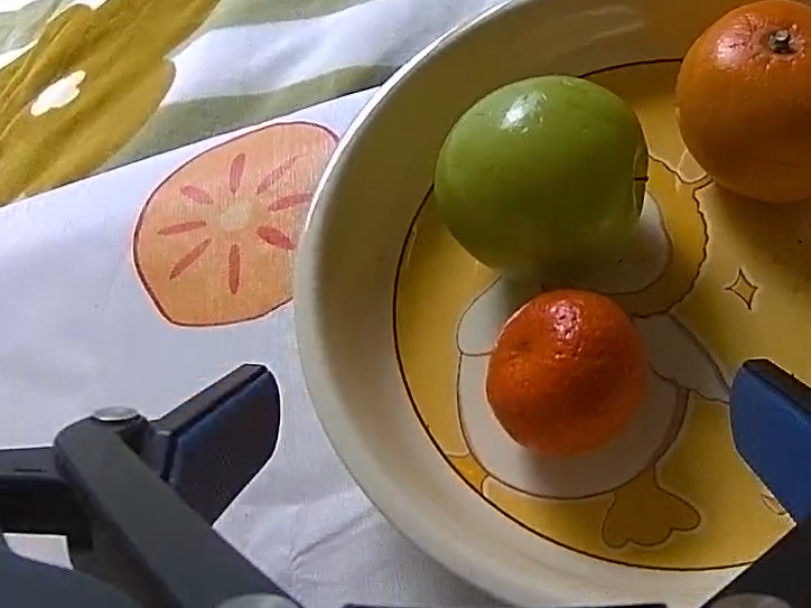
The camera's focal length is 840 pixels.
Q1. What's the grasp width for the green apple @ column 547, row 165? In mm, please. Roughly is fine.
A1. 54 mm

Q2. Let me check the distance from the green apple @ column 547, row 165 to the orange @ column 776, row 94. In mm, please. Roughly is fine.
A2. 64 mm

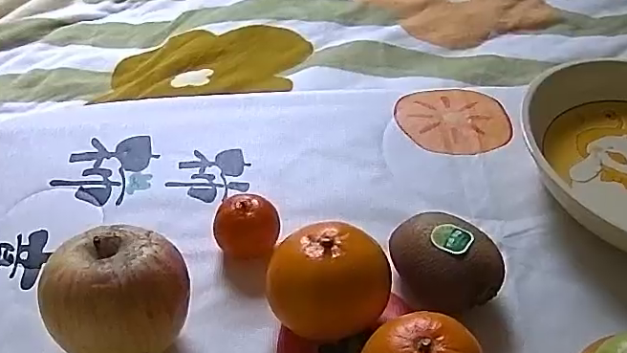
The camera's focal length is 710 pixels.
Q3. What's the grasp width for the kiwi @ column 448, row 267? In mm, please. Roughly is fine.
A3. 52 mm

